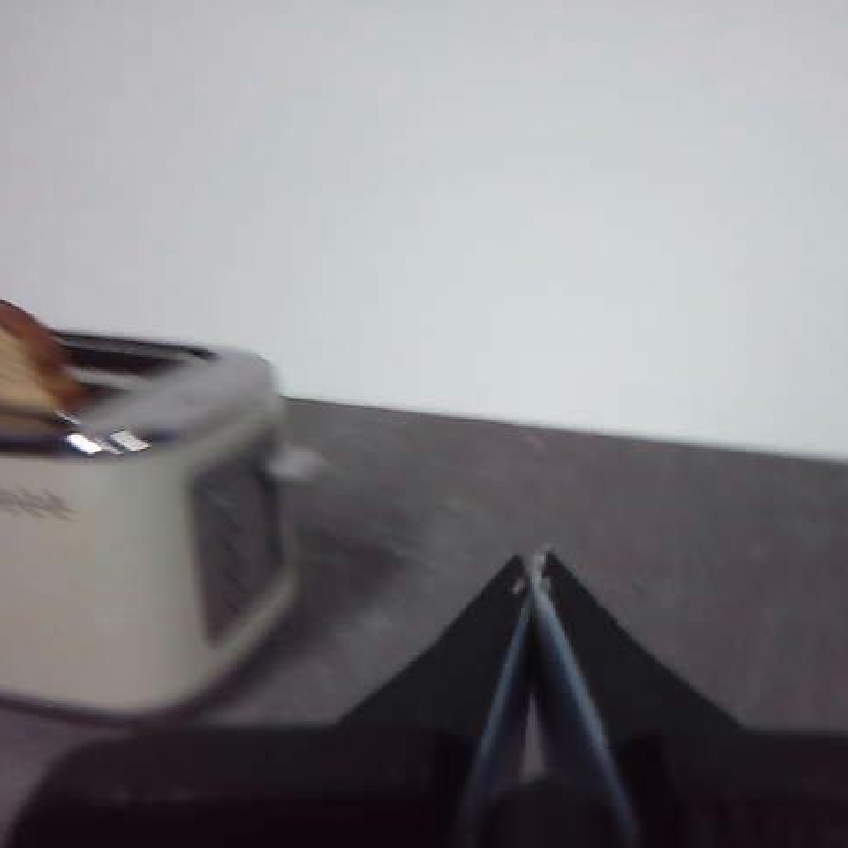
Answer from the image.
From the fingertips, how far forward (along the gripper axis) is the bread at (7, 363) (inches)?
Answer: The bread at (7, 363) is 11.2 inches ahead.
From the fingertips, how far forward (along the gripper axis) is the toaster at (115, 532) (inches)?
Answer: The toaster at (115, 532) is 9.2 inches ahead.
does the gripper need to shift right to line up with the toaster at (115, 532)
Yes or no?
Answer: No
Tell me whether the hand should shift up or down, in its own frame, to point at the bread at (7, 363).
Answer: It's down.
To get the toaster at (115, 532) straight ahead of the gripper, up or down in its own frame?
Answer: You'd move down.
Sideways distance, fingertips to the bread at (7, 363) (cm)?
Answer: 26.6 centimeters to the left.
